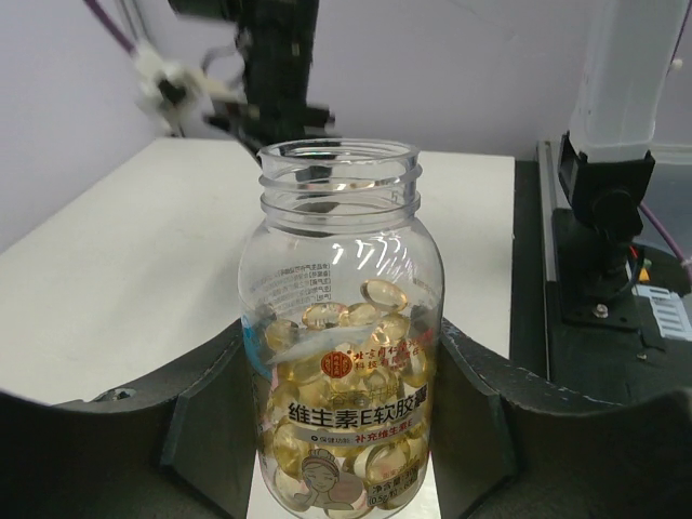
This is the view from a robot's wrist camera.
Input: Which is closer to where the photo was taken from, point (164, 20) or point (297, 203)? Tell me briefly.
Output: Point (297, 203), it seems.
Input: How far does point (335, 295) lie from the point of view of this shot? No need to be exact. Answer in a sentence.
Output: It's about 9 centimeters away.
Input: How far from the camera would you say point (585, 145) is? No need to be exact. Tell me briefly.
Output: Somewhere near 37 centimeters.
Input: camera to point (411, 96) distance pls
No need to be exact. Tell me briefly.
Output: Roughly 74 centimeters from the viewpoint.
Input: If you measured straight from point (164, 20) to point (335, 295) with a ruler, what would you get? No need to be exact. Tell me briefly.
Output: Around 91 centimeters, point to point.
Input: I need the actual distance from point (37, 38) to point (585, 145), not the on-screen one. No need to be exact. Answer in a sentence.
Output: I get 78 centimeters.
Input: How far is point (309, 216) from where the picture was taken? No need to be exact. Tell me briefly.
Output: 9 centimeters, roughly.
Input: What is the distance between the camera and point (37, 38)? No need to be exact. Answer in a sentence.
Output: I'd say 65 centimeters.
